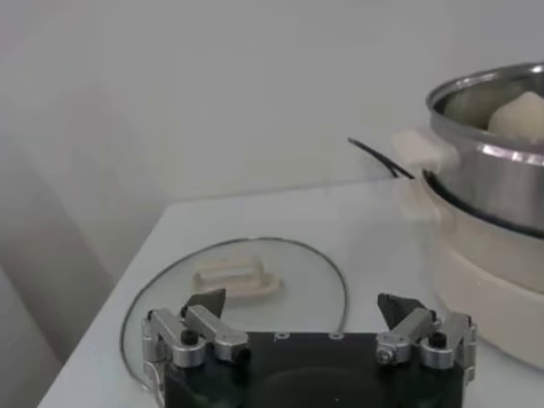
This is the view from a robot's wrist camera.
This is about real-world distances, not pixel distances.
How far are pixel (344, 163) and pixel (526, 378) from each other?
I'd say 45.4cm.
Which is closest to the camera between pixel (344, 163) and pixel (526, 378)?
Closer: pixel (526, 378)
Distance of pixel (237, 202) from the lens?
Approximately 72.2cm.
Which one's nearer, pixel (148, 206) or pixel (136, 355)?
Pixel (136, 355) is the nearer one.
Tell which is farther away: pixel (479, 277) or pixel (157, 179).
Pixel (157, 179) is further.
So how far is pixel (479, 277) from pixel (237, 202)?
Roughly 47.4cm.
